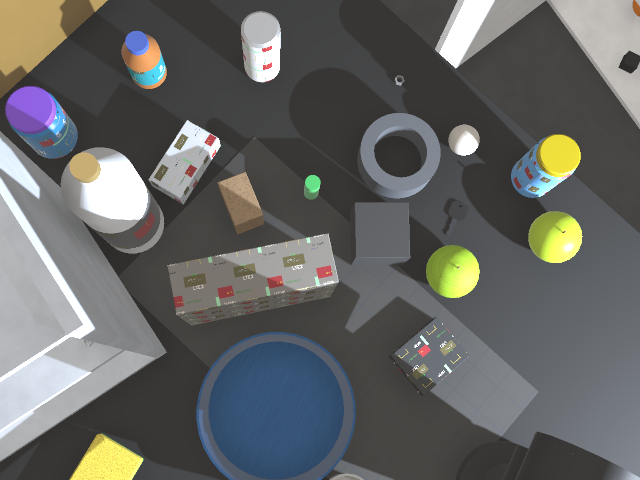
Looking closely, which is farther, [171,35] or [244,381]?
[171,35]

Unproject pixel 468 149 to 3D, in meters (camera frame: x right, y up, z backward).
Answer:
(0.215, 0.131, -1.197)

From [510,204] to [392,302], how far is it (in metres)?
0.23

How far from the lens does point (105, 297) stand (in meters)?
0.90

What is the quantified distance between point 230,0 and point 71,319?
737 mm

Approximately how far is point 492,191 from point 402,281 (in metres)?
0.19

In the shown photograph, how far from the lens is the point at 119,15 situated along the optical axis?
1.24 meters

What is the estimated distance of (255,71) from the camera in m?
1.19

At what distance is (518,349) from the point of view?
118.5 cm

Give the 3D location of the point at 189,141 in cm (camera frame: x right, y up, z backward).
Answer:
(-18.5, 14.0, -117.3)

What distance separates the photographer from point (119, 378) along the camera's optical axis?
1135mm

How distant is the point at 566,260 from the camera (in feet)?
3.87

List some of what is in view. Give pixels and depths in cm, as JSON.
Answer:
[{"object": "box", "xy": [380, 233], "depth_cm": 113.2}]

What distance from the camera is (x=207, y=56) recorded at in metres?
1.24

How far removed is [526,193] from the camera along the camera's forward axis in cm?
120.6

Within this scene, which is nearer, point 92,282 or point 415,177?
point 92,282

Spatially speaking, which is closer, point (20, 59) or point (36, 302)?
point (36, 302)

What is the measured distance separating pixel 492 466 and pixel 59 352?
1.939 feet
